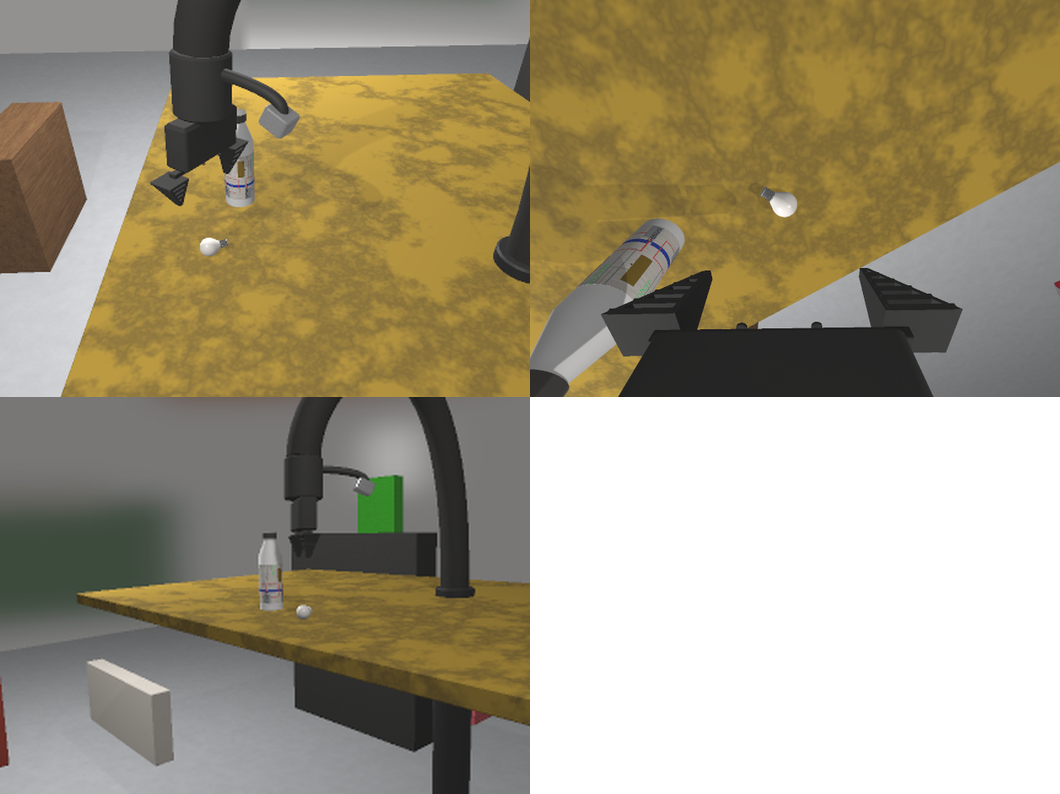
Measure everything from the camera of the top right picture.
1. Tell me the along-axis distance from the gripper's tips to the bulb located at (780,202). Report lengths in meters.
0.093 m
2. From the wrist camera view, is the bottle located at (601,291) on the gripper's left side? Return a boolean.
true
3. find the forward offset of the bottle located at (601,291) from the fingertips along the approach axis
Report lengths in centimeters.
0.8 cm
